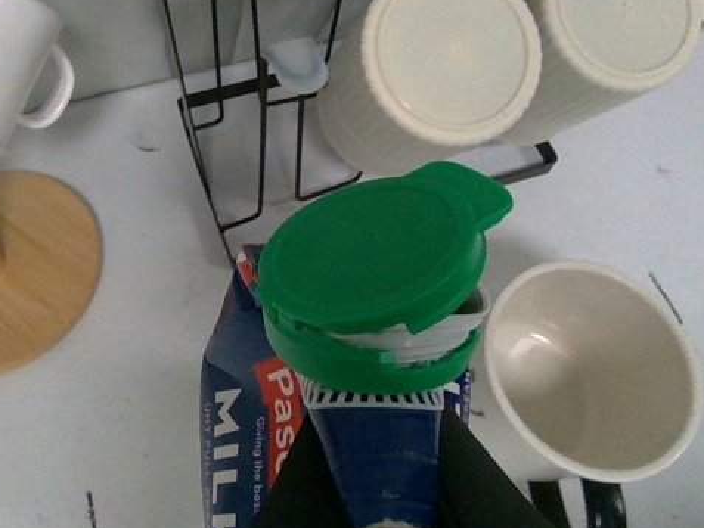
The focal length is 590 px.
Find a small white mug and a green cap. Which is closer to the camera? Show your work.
Small white mug: pixel (436, 71), depth ≈ 22.5 cm
Green cap: pixel (384, 254), depth ≈ 7.4 cm
Depths: 7.4 < 22.5
Closer to the camera: green cap
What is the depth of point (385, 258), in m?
0.07
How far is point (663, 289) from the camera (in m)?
0.36
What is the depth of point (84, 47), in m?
0.34
